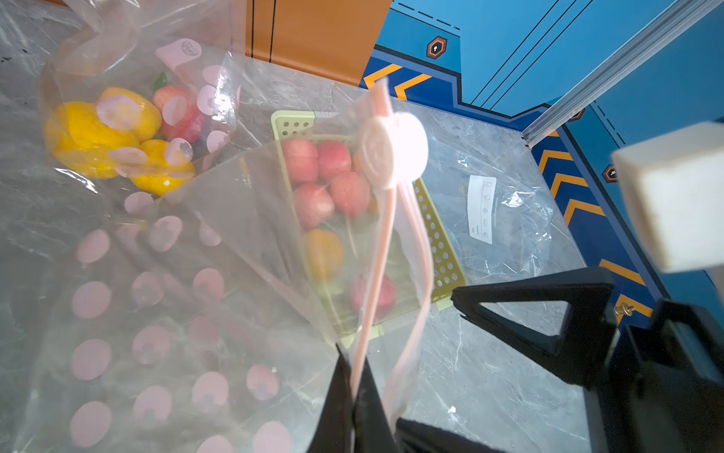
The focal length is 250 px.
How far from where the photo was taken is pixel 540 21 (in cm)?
53.4

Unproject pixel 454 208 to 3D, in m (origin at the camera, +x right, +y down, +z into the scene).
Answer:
(0.207, -0.027, 0.526)

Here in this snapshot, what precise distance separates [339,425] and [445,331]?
377mm

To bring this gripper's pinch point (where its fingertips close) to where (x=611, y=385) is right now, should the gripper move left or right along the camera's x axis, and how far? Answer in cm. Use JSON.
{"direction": "right", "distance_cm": 13.5}

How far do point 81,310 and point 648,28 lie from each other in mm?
1084

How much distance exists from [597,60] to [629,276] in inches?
19.60

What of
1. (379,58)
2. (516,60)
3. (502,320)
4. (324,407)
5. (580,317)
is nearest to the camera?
(324,407)

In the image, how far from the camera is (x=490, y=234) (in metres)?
0.527

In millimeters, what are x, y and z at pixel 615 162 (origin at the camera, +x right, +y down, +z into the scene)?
(89, -19, 86)

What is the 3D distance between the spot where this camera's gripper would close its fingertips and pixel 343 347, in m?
0.192

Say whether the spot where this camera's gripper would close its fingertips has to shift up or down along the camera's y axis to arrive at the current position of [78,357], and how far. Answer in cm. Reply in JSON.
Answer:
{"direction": "down", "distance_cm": 6.5}

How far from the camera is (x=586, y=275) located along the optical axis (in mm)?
138

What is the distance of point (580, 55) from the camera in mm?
614

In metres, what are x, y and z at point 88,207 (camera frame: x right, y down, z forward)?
(-0.309, -0.016, 0.293)

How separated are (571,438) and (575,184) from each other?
58.9 cm

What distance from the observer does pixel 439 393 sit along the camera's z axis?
1.150ft

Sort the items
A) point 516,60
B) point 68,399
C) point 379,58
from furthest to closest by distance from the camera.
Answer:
point 516,60
point 379,58
point 68,399

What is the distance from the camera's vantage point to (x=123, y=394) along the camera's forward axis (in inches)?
9.09

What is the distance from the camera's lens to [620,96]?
0.628 metres

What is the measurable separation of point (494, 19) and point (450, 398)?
660 millimetres

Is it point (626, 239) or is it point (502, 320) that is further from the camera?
point (626, 239)

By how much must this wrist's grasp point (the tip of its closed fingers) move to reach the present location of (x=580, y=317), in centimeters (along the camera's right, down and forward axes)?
(12.4, -0.1, 4.4)

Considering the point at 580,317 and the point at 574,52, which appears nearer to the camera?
the point at 580,317

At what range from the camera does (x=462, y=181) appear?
569 mm

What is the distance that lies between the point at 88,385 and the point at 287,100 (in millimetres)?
447

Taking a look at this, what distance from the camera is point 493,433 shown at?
1.162ft

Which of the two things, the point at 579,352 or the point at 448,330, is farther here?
the point at 448,330
